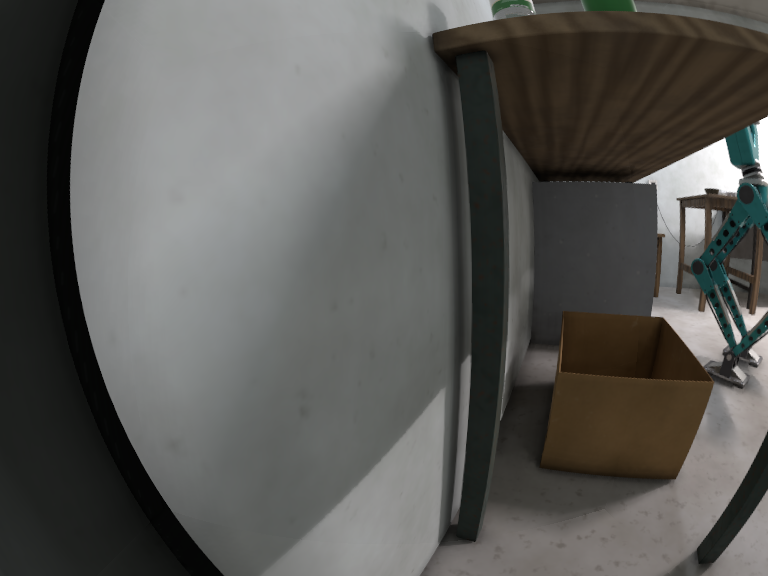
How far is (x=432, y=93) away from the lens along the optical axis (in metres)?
0.319

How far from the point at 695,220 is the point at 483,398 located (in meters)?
2.953

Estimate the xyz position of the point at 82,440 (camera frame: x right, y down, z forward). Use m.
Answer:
(-0.110, 0.056, 0.073)

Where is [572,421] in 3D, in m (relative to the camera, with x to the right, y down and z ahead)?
(0.398, 0.282, 0.570)

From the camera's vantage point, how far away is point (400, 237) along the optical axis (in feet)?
0.882

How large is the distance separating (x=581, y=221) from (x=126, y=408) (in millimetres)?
1427

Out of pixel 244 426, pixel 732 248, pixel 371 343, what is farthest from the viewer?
pixel 732 248

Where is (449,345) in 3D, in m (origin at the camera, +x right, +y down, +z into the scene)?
(0.080, 0.071, 0.391)

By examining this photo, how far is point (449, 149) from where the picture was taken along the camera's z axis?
0.365 meters

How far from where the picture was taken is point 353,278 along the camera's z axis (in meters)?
0.216

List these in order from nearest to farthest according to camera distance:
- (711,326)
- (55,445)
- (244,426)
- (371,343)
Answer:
(55,445) < (244,426) < (371,343) < (711,326)

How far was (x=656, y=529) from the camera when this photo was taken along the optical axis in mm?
347

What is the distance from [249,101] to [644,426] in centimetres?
79.7

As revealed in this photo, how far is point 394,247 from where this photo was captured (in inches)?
10.28

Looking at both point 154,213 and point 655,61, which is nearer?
point 154,213

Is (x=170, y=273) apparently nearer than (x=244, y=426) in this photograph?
Yes

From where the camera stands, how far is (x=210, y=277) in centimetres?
12.6

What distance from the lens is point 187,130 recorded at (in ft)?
0.354

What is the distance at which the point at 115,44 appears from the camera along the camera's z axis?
0.069 meters

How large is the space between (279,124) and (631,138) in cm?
85.7

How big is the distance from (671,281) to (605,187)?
1.885 metres

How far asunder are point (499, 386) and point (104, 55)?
0.463 metres

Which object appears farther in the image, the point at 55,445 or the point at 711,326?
the point at 711,326
